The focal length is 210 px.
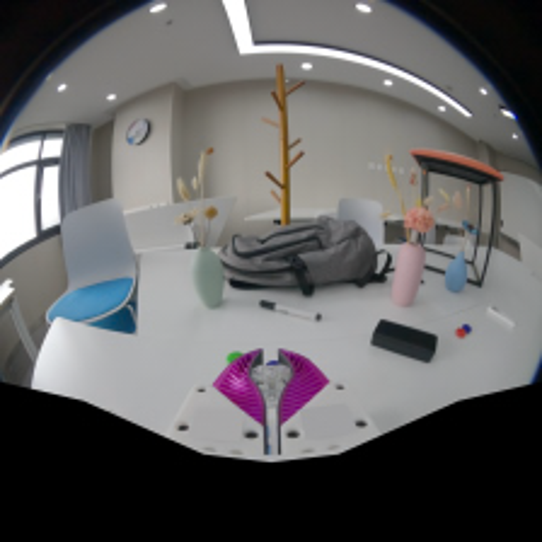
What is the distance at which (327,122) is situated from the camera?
2.137 metres

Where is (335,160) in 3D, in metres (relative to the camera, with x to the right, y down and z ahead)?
(0.804, -1.377, 2.331)

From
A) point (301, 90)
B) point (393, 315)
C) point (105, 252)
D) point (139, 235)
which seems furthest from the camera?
point (301, 90)

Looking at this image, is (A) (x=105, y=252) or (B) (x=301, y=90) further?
(B) (x=301, y=90)

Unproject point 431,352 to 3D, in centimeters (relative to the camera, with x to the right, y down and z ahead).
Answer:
(27.3, 13.9, 25.9)

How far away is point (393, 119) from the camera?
203.4 centimetres

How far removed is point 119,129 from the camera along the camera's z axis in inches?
67.04

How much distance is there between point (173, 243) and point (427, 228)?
57.91 inches

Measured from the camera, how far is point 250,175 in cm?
239.6

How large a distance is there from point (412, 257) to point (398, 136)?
2.947m

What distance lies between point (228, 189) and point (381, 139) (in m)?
2.194

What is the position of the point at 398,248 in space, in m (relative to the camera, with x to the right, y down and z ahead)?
(0.659, -0.115, 0.957)

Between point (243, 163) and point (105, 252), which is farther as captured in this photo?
point (243, 163)

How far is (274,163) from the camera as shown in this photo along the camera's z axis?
2347mm

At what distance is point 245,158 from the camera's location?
2.317 meters

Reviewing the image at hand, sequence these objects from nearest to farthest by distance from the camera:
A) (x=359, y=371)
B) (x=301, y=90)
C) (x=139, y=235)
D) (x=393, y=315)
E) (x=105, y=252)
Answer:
1. (x=359, y=371)
2. (x=393, y=315)
3. (x=105, y=252)
4. (x=139, y=235)
5. (x=301, y=90)

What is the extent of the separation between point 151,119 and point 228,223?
5.802 ft

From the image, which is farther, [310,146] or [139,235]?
[310,146]

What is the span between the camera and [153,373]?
28.0cm

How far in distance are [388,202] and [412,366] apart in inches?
111.92

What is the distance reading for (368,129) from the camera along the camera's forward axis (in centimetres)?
213.6

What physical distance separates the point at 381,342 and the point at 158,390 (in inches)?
14.98

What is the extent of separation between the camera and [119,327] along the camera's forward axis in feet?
1.827
